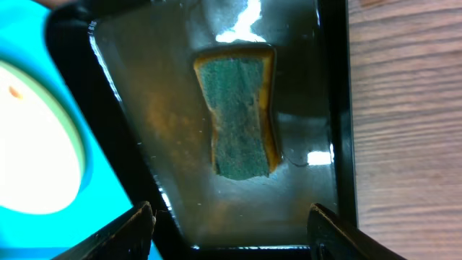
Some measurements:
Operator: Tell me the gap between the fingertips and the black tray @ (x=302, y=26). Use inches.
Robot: 5.1 inches
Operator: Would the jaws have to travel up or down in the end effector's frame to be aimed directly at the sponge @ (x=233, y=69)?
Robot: up
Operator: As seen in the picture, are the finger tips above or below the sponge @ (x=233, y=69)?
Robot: below
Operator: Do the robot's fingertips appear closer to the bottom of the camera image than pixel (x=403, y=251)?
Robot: no
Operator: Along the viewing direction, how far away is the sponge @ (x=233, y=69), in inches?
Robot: 6.0 inches
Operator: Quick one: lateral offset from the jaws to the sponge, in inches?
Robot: right by 0.1 inches
